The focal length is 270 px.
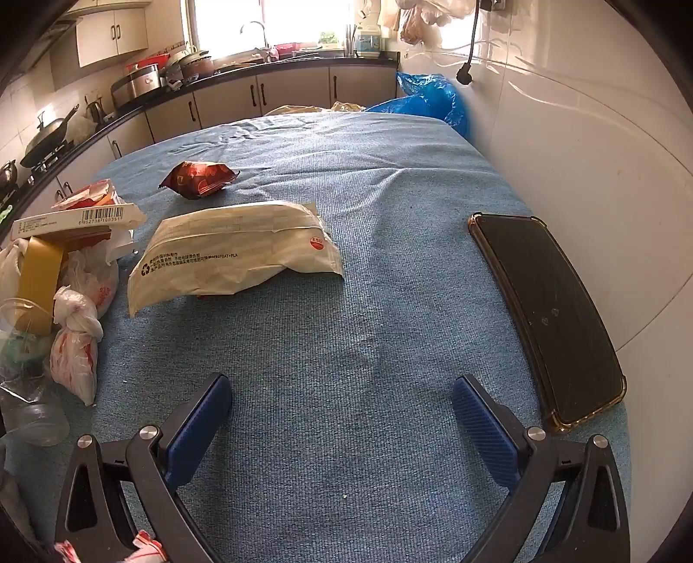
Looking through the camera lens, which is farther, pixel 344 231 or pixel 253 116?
pixel 253 116

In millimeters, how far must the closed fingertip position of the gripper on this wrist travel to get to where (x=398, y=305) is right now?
46

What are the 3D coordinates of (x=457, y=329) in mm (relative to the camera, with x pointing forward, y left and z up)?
(132, -62, -17)

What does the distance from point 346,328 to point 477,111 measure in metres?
0.596

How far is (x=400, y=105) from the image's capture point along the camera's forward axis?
1.623 ft

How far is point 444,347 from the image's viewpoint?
12.6 cm

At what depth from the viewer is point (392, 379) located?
0.117m

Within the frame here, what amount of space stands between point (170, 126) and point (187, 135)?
3.982 feet

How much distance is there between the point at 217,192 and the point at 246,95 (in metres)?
1.303

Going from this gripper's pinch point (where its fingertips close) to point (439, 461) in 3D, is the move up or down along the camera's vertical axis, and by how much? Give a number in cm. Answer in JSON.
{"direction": "down", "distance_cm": 3.3}

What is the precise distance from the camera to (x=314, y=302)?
0.468ft

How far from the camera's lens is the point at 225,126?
35.6cm

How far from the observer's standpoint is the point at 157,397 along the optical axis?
10.7 cm

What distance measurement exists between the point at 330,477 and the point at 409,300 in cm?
9.8

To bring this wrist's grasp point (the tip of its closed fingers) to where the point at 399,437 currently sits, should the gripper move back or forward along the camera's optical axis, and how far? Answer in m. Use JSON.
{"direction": "back", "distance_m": 0.029}

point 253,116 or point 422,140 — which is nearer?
point 422,140

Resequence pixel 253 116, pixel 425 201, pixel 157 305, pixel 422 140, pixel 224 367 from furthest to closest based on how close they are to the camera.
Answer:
pixel 253 116
pixel 422 140
pixel 425 201
pixel 157 305
pixel 224 367

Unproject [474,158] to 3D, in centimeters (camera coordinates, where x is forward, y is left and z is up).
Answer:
(26.6, -16.5, 17.3)

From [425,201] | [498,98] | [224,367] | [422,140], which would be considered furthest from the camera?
[498,98]

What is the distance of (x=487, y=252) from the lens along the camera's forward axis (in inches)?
6.33

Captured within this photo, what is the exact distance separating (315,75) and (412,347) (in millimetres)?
1418

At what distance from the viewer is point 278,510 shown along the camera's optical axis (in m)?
0.080

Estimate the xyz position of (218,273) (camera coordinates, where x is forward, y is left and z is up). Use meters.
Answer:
(0.129, 0.065, 0.013)

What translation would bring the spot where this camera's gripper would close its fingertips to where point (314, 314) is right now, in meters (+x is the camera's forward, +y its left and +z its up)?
(0.009, 0.015, 0.028)

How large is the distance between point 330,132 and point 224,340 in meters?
0.302

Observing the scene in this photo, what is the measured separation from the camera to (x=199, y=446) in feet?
0.238

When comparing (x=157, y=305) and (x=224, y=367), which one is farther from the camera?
(x=157, y=305)
